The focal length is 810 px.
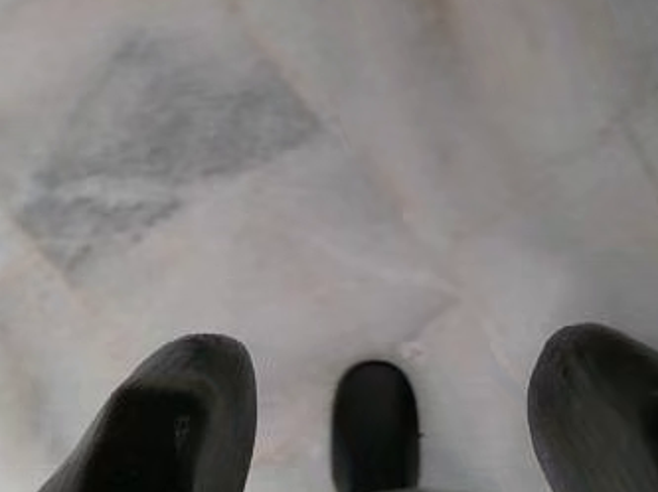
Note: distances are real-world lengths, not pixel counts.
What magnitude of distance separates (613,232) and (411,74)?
214 millimetres

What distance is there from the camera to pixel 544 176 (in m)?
0.68

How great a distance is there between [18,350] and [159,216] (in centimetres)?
16.3

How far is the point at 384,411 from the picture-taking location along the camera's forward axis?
630mm

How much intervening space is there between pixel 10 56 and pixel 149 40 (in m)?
0.12

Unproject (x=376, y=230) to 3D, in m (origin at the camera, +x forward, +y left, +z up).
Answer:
(0.674, -0.039, 0.012)

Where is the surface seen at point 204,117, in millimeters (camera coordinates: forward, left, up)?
(688, 104, 106)

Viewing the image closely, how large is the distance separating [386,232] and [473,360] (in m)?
0.13

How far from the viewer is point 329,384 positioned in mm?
661

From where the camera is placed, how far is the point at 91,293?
0.67 metres

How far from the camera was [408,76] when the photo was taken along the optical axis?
68.8 centimetres

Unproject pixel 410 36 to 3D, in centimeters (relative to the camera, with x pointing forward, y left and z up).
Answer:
(69.2, -6.8, 17.5)

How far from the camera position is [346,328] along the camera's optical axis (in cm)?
66.6

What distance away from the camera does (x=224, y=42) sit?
69.5cm

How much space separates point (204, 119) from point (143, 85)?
0.06 m

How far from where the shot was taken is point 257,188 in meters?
0.68

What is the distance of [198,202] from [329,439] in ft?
0.74

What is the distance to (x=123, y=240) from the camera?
0.68m
